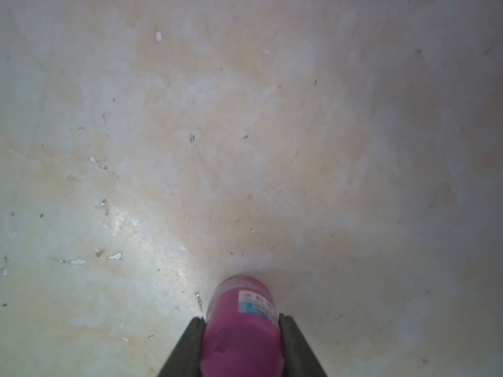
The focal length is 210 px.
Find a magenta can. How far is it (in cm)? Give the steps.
Location: (243, 338)
Opposite edges: (205, 326), (278, 326)
Span in the image = 278 - 205 = 73 px
Physical span ≈ 2.8 cm
Distance from the camera = focal length × physical span / span in the image = 210 × 2.8 / 73 = 8.1 cm
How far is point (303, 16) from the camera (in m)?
0.09
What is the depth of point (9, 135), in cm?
10.9
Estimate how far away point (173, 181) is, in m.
0.11
